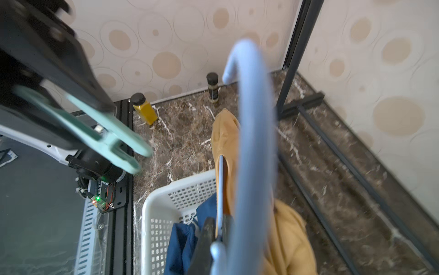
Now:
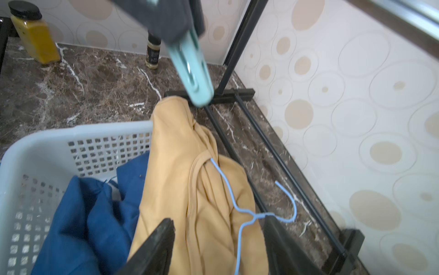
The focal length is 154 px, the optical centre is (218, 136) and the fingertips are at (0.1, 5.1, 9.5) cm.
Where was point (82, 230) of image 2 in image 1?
[180, 265]
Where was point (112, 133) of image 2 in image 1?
[191, 184]
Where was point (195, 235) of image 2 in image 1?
out of view
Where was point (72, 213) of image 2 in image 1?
[174, 255]
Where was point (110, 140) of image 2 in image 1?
[191, 188]
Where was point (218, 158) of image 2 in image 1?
[274, 207]
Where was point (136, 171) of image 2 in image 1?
[207, 212]
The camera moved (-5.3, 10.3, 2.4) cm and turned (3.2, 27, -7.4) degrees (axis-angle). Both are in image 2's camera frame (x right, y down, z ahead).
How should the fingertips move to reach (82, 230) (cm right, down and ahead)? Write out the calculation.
Same point in image 1: (180, 265)
Lens distortion: small, but non-square pixels can throw off triangulation
Estimated depth ≈ 15.0 cm
Right of the camera ≈ -13.4 cm
Down from the camera ≈ 8.5 cm
Offset = (right, down, depth) − fingertips = (-13.4, 8.5, 15.0) − (0.1, 5.1, 9.5) = (-13.5, 3.4, 5.5) cm
Between the fingers? no
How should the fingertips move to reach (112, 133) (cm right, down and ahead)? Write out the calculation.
Same point in image 1: (191, 184)
Lens distortion: small, but non-square pixels can throw off triangulation
Estimated depth ≈ 24.7 cm
Right of the camera ≈ -17.2 cm
Down from the camera ≈ -0.4 cm
Offset = (right, down, depth) − fingertips = (-17.2, -0.4, 24.7) − (0.1, 5.1, 9.5) = (-17.3, -5.5, 15.2) cm
Between the fingers? no
